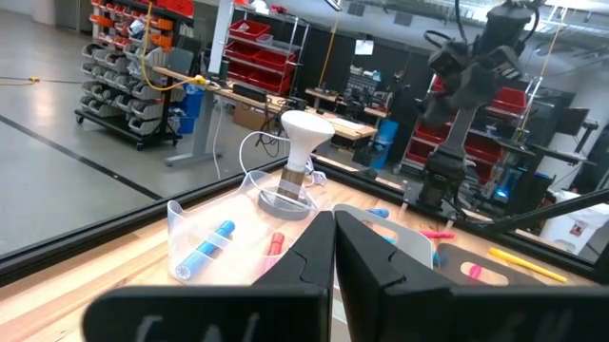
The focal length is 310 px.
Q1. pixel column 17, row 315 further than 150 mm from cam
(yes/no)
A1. yes

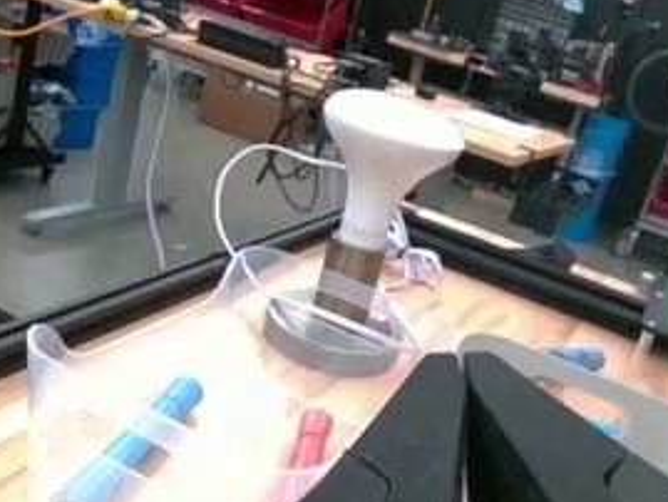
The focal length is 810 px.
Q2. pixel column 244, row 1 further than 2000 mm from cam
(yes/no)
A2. yes

